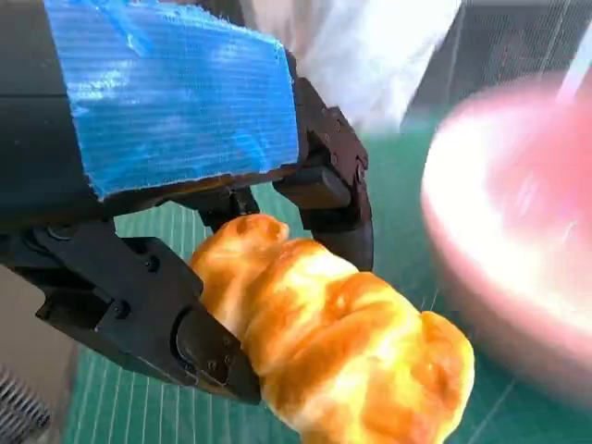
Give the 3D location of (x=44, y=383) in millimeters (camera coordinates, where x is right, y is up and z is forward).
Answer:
(-159, -101, 228)

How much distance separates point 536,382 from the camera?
197 millimetres

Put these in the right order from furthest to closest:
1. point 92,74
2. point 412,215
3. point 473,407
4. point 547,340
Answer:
point 412,215, point 473,407, point 547,340, point 92,74

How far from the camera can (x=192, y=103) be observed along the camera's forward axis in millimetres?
64

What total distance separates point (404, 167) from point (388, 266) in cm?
11.8

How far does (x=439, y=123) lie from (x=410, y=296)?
0.222m

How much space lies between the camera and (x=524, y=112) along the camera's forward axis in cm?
23.9

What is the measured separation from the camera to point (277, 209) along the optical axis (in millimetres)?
318

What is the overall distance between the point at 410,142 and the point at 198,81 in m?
0.334

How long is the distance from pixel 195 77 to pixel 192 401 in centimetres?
20.0

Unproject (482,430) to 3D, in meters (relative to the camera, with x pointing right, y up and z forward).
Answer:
(0.096, -0.106, 0.184)

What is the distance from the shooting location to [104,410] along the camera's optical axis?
21.3 cm

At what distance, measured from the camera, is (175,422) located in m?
0.203

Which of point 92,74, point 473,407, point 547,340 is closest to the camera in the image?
point 92,74

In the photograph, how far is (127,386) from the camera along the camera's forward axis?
0.726 ft

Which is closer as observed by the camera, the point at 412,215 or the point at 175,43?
the point at 175,43

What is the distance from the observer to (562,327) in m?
0.133

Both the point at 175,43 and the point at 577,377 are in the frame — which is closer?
the point at 175,43

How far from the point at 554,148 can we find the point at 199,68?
0.266 m

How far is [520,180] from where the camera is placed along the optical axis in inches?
9.63

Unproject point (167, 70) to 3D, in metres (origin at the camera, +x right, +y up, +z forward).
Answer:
(-0.021, 0.026, 0.060)

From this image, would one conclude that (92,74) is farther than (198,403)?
No

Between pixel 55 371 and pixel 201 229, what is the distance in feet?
0.464
